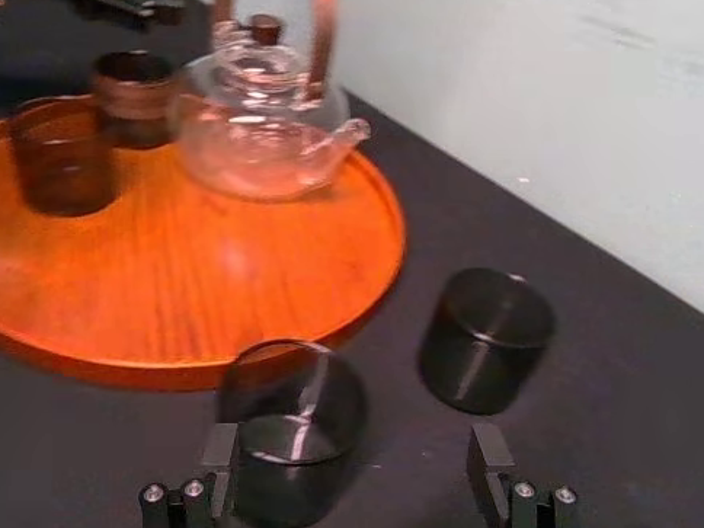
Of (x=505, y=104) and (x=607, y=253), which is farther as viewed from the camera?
(x=505, y=104)

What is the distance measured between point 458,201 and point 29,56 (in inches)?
18.14

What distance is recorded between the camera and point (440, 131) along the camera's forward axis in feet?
1.932

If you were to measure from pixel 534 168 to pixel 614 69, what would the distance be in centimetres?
10.7

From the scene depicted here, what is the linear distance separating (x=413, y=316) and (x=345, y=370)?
114 millimetres

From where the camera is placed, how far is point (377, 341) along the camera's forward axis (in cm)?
35.5

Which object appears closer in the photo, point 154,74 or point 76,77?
point 154,74

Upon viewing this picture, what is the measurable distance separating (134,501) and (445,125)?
45.5 centimetres

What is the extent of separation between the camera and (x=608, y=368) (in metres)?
0.368

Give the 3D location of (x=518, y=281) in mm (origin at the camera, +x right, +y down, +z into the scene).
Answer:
(101, 11, 353)

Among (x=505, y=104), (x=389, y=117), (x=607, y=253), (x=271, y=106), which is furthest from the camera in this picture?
(x=389, y=117)

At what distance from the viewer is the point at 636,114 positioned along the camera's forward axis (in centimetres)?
44.8

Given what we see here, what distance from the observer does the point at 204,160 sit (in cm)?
42.7

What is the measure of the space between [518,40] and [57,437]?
0.459 metres

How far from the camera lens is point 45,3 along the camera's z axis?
27.37 inches

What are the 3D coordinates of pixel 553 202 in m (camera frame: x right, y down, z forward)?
(0.182, -0.055, 0.522)

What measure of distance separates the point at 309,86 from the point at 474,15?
0.690 feet

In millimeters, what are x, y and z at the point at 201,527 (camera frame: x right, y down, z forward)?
(-38, 67, 143)

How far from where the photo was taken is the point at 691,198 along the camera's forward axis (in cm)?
43.8

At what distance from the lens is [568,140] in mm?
494

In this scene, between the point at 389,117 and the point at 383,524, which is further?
the point at 389,117

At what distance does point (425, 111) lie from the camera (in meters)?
0.596

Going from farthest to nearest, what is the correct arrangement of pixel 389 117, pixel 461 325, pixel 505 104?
pixel 389 117
pixel 505 104
pixel 461 325
